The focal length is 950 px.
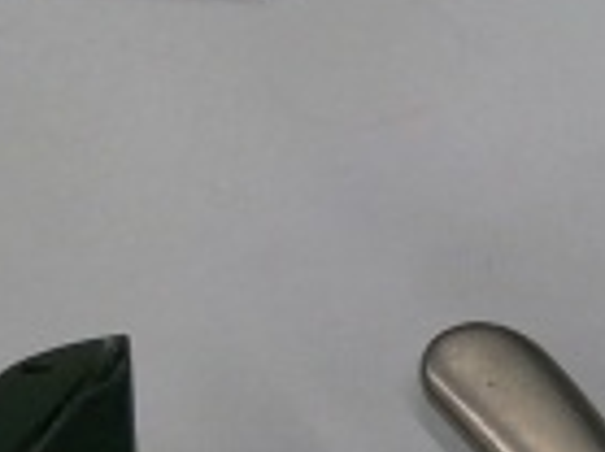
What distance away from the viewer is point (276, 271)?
0.518 ft

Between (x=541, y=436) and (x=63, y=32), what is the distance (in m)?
0.139

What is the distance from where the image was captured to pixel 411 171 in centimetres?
16.8

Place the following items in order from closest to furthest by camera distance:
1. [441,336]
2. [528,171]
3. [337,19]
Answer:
[441,336] → [528,171] → [337,19]

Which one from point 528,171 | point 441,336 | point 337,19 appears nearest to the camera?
point 441,336

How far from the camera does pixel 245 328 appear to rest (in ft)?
0.497

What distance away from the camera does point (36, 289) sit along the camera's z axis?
165 mm

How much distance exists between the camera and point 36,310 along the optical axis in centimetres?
16.1

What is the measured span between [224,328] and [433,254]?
3.6cm

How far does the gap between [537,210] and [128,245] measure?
70 mm

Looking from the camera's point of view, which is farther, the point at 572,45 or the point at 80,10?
the point at 80,10

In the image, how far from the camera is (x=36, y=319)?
6.32 inches

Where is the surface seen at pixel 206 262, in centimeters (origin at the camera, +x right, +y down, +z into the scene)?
(-1.6, 0.6, 16.2)

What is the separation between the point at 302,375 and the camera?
14.4 centimetres

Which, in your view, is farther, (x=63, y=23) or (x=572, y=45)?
(x=63, y=23)

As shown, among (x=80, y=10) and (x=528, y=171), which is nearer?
(x=528, y=171)

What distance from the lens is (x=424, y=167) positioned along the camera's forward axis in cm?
16.8

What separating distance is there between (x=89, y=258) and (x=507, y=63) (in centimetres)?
8.6

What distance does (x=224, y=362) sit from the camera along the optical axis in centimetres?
14.8

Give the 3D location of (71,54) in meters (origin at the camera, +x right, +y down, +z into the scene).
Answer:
(-0.047, -0.035, 0.206)

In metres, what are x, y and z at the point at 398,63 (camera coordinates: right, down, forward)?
(0.019, -0.031, 0.187)

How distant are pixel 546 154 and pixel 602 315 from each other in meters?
0.036

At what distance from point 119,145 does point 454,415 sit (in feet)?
0.288
